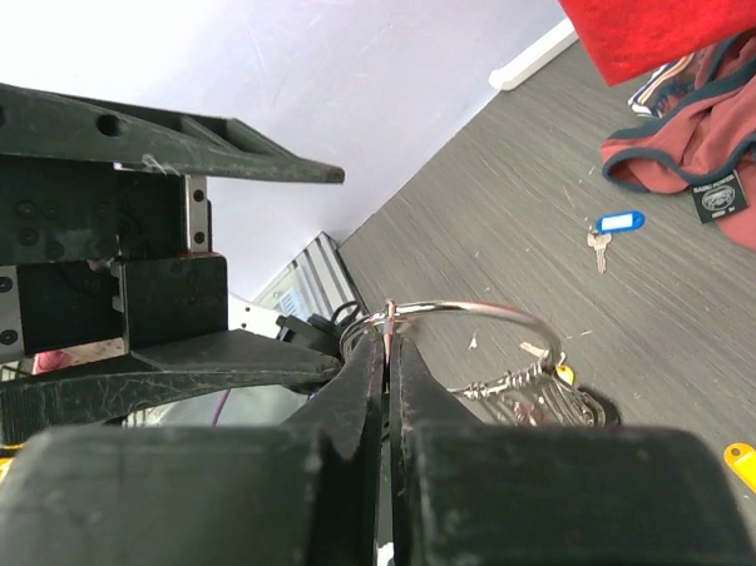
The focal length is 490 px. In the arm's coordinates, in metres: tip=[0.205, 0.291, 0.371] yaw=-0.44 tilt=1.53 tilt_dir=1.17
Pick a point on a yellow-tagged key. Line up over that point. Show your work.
Yellow-tagged key: at (747, 463)
Spot straight below the gripper: (651, 532)
Offset right in the image ≈ 0.080 m
Offset up in the image ≈ 0.037 m
Image right, in the arm's axes = (cos(yaw), sin(yaw)) = (cos(-0.44), sin(-0.44)) = (0.905, -0.426)
Image up, in the arm's axes = (-sin(yaw), cos(yaw)) = (0.426, 0.905)
Move = offset right · image right + offset up · image up = 0.080 · (0.905, -0.426) + 0.037 · (0.426, 0.905) = (0.088, -0.001) m
New position = tip + move = (0.205, 0.291) + (0.088, -0.001) = (0.293, 0.290) m
Distance to move = √(0.088² + (-0.001)²) = 0.088 m
Lined up already (within 0.02 m)? 0.088 ≥ 0.02, so no
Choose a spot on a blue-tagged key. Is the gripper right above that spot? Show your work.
Blue-tagged key: at (631, 219)
Spot straight below the gripper: (651, 532)
Offset right in the image ≈ 0.066 m, ignoring height (the point only appears left of the landing spot because of the viewpoint)
Offset up in the image ≈ 0.289 m
Image right, in the arm's axes = (cos(yaw), sin(yaw)) = (cos(-0.44), sin(-0.44)) = (0.905, -0.426)
Image up, in the arm's axes = (-sin(yaw), cos(yaw)) = (0.426, 0.905)
Move = offset right · image right + offset up · image up = 0.066 · (0.905, -0.426) + 0.289 · (0.426, 0.905) = (0.183, 0.233) m
New position = tip + move = (0.205, 0.291) + (0.183, 0.233) = (0.388, 0.524) m
Distance to move = √(0.183² + 0.233²) = 0.296 m
Lined up (within 0.02 m)? 0.296 ≥ 0.02, so no
